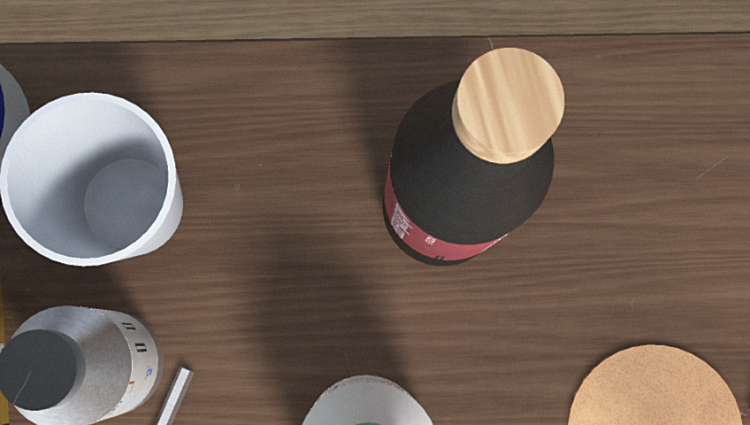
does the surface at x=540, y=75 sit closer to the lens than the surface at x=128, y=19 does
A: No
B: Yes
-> B: Yes
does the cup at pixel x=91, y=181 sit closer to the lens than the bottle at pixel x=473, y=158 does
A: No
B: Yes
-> A: No
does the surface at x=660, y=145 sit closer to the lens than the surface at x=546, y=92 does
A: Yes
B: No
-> B: No
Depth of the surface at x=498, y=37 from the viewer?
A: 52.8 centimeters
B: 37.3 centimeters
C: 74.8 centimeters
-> A: 52.8 centimeters
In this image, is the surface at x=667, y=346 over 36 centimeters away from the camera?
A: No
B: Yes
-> B: Yes
